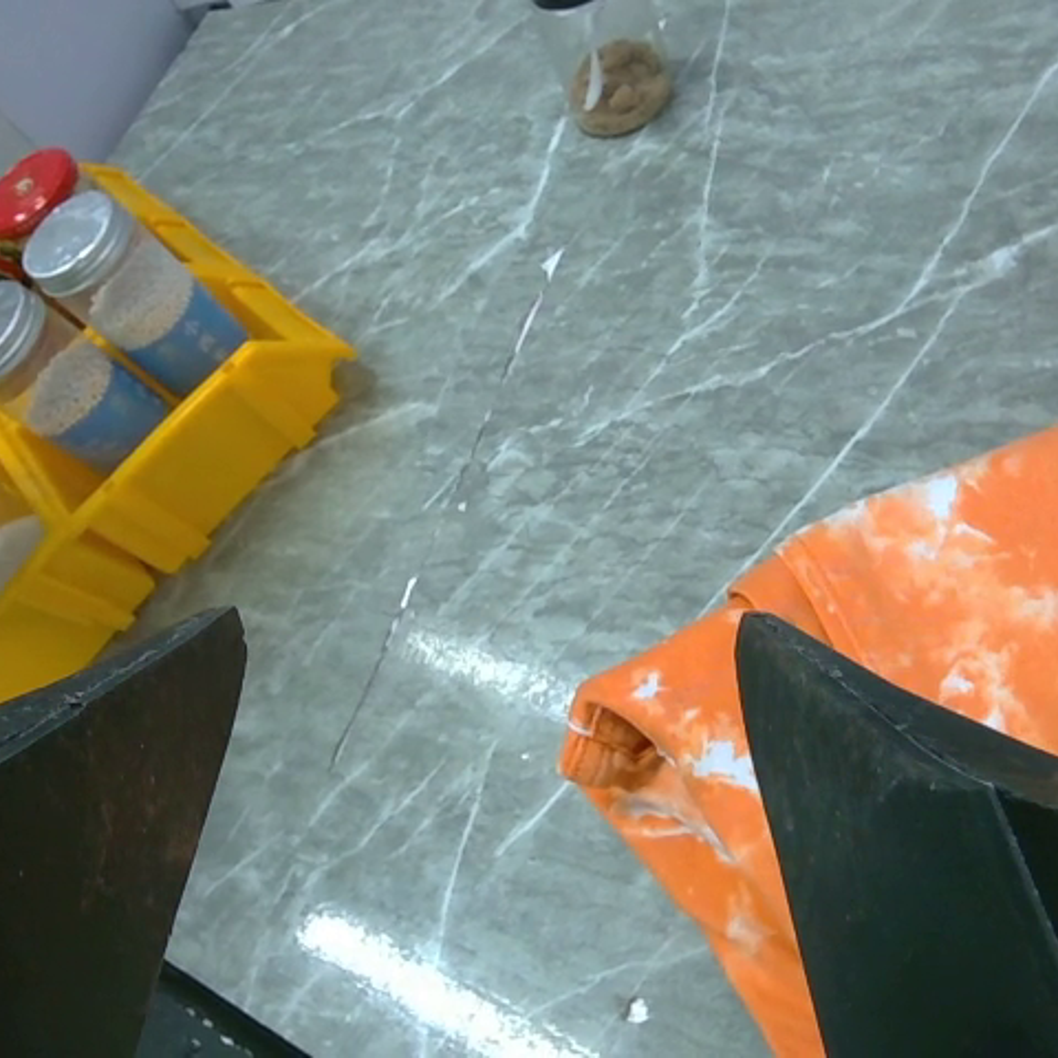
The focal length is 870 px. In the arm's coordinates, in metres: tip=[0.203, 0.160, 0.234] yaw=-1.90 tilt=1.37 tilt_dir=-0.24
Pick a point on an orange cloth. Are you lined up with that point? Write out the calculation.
Orange cloth: pixel (1019, 585)
Going straight down, the gripper lands at: (708, 803)
Gap right in the picture: about 0.112 m
Gap up in the picture: about 0.069 m
Picture right, in the arm's axes = (cos(yaw), sin(yaw)) = (cos(-1.90), sin(-1.90)) = (-0.323, -0.946)
Picture up, in the arm's axes = (-sin(yaw), cos(yaw)) = (0.946, -0.323)
Move = gap right * picture right + gap up * picture up = 0.112 * (-0.323, -0.946) + 0.069 * (0.946, -0.323) = (0.029, -0.128) m
New position = tip + move = (0.203, 0.160) + (0.029, -0.128) = (0.232, 0.032) m
Distance to move = sqrt(0.029^2 + (-0.128)^2) = 0.131 m
Lined up (within 0.02 m)? 0.131 >= 0.02, so no
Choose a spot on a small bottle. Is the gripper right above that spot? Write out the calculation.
Small bottle: pixel (93, 258)
Going straight down, the gripper lands at: (708, 803)
Gap right in the picture: about -0.257 m
Gap up in the picture: about 0.259 m
Picture right, in the arm's axes = (cos(yaw), sin(yaw)) = (cos(-1.90), sin(-1.90)) = (-0.323, -0.946)
Picture up, in the arm's axes = (-sin(yaw), cos(yaw)) = (0.946, -0.323)
Move = gap right * picture right + gap up * picture up = -0.257 * (-0.323, -0.946) + 0.259 * (0.946, -0.323) = (0.328, 0.159) m
New position = tip + move = (0.203, 0.160) + (0.328, 0.159) = (0.531, 0.319) m
Distance to move = sqrt(0.328^2 + 0.159^2) = 0.365 m
Lined up (within 0.02 m)? 0.365 >= 0.02, so no
